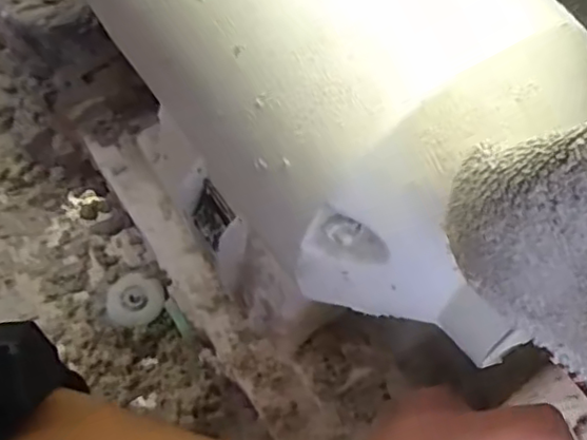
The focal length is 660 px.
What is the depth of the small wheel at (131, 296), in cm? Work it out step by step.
Edge pixels: (105, 299), (165, 299)
Real size ≈ 3.6 cm
Size in pixels = 165 - 105 = 60 px
Depth = focal length × real size / size in pixels = 660 × 3.6 / 60 = 39.6 cm
